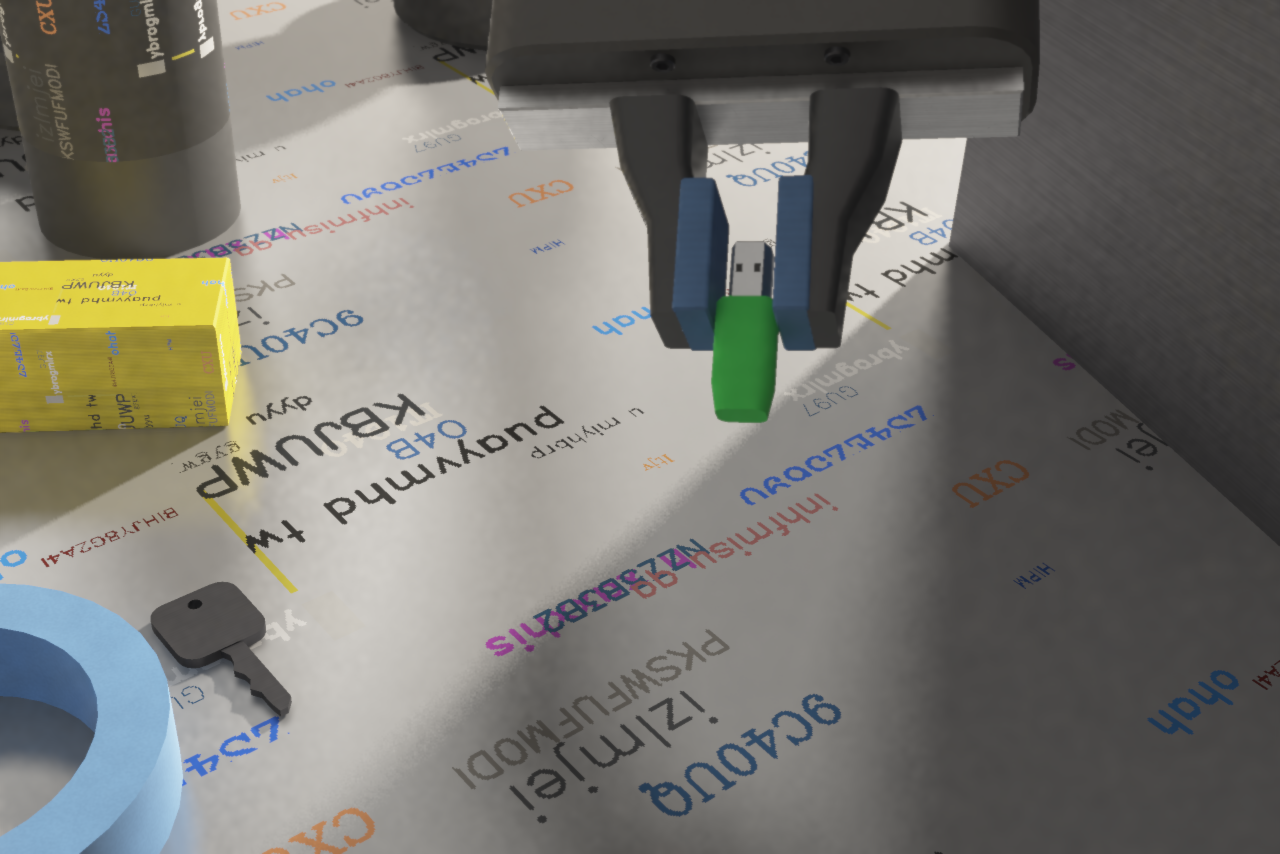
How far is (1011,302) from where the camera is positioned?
59.6cm

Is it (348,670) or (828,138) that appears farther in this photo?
(348,670)

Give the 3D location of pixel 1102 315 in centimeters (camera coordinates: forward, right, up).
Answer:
(54.5, 15.6, 3.8)

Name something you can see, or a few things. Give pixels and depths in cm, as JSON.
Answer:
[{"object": "plug", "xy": [746, 338], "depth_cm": 30.5}]

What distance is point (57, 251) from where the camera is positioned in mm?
601

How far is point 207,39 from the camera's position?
22.73 inches

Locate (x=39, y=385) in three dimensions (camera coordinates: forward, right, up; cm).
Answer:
(49.8, -18.5, 1.3)

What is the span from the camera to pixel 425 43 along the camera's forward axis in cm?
77.7

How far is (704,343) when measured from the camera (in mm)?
319

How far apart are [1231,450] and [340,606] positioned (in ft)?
0.90

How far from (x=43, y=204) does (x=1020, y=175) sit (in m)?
0.36

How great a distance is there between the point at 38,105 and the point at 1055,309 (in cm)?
36.6

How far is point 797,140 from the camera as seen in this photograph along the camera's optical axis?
0.33 m

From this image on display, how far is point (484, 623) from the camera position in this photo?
0.44 meters

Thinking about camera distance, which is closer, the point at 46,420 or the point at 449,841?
the point at 449,841

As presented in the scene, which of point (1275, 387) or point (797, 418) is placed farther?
point (797, 418)

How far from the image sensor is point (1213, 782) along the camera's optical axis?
0.41 m

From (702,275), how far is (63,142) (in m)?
0.35
